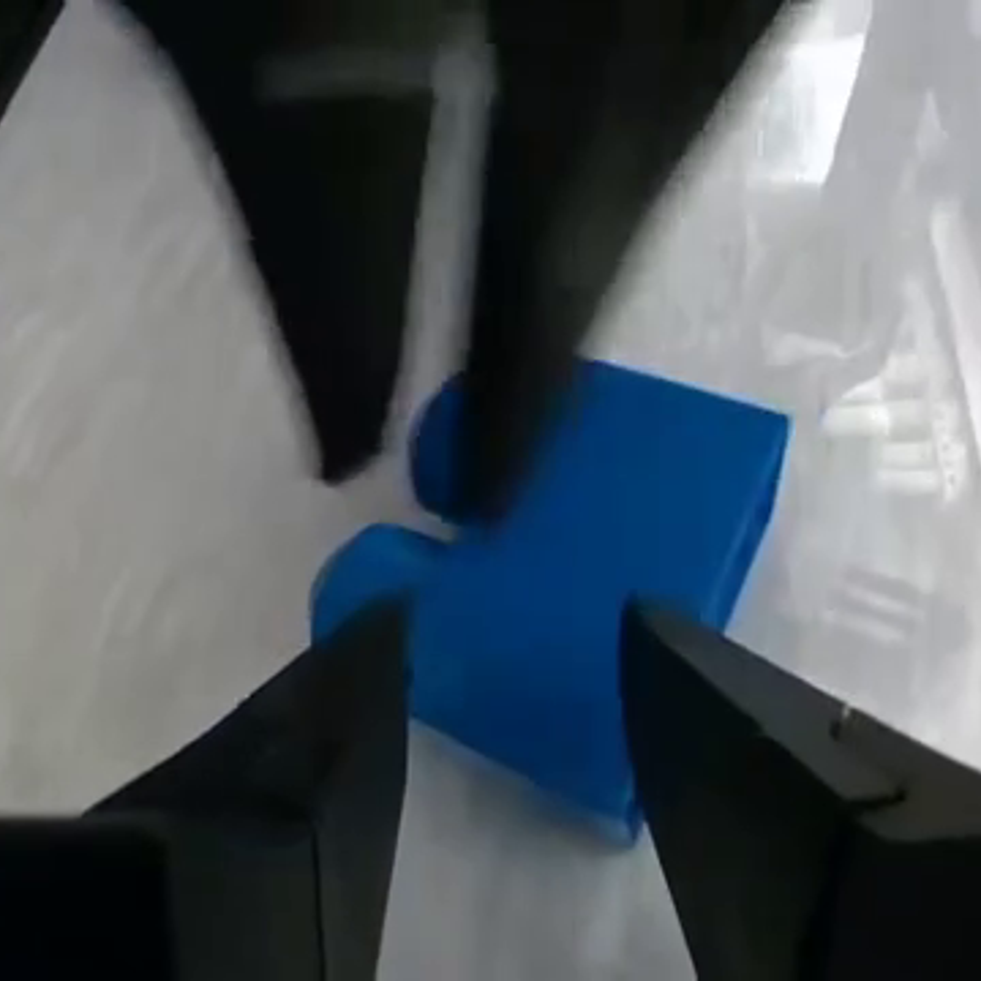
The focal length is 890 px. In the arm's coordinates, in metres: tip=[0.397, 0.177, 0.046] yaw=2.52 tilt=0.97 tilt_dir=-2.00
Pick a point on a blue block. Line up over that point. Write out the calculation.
Blue block: at (639, 516)
Going straight down, the gripper lands at: (532, 661)
Error right in the image ≈ 0.015 m
Error up in the image ≈ 0.018 m
Image right, in the arm's axes = (cos(yaw), sin(yaw)) = (cos(2.52), sin(2.52)) = (-0.813, 0.582)
Image up, in the arm's axes = (-sin(yaw), cos(yaw)) = (-0.582, -0.813)
Move = error right * image right + error up * image up = 0.015 * (-0.813, 0.582) + 0.018 * (-0.582, -0.813) = (-0.023, -0.006) m
Goal = tip + move = (0.397, 0.177) + (-0.023, -0.006) = (0.374, 0.171) m
Length of the move = sqrt((-0.023)^2 + (-0.006)^2) = 0.024 m
Lined up before moving (within 0.02 m)? 0.024 >= 0.02, so no
